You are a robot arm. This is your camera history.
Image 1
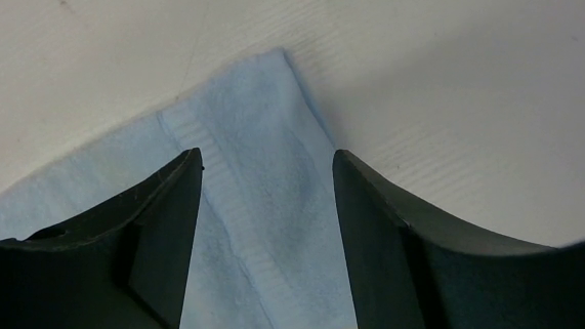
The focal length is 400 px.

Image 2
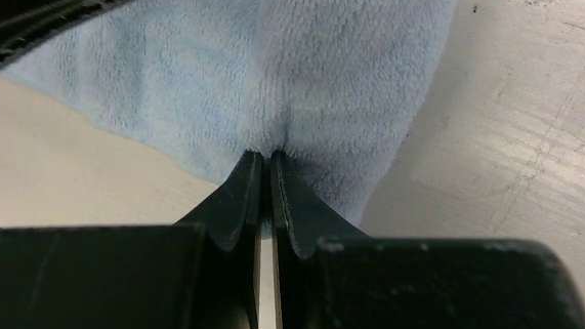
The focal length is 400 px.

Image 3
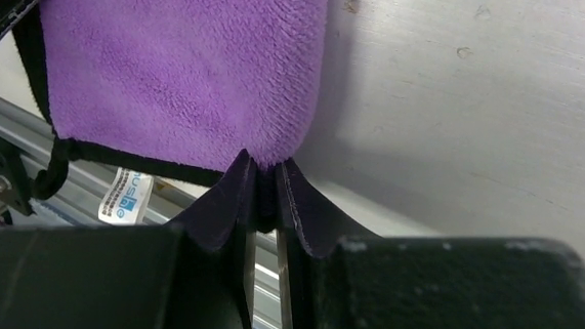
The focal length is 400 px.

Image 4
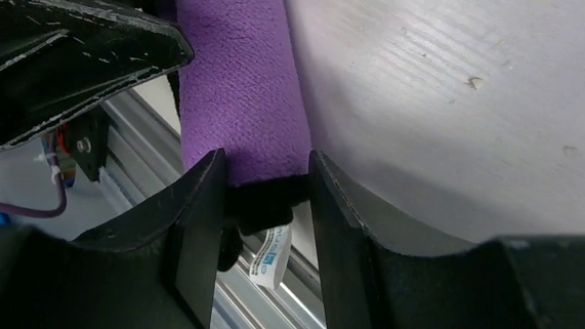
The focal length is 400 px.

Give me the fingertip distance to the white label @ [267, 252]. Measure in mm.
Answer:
50 mm.
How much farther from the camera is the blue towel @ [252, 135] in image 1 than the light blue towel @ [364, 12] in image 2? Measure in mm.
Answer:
124 mm.
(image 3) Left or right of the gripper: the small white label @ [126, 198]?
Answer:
Left.
